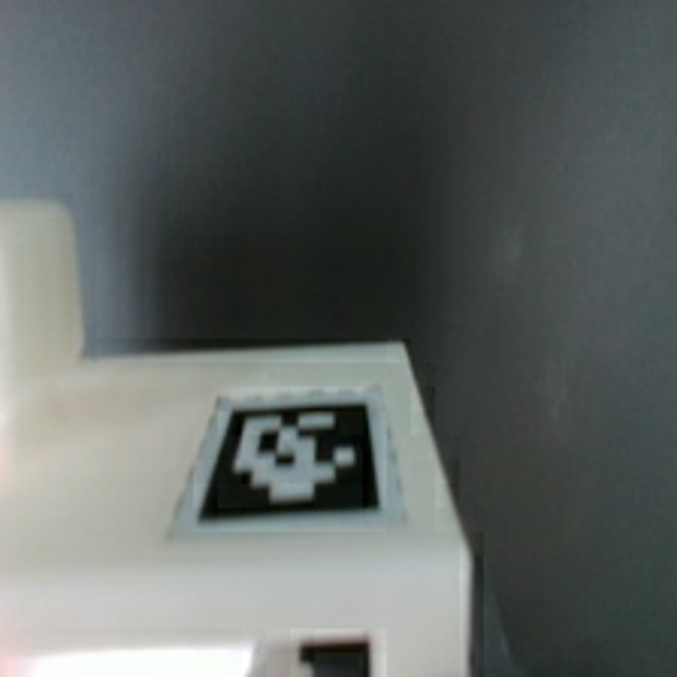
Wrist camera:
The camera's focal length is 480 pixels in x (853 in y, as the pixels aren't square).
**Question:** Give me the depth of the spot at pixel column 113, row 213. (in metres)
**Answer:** 0.132m

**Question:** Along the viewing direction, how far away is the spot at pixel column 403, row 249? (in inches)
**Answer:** 5.4in

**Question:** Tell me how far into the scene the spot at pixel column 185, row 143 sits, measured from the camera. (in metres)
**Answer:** 0.131m

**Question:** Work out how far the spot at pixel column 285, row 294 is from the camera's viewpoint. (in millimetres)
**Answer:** 138mm

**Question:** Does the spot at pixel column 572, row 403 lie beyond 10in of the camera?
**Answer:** no

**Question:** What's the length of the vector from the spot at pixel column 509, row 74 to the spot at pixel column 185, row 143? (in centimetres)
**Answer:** 9.0cm

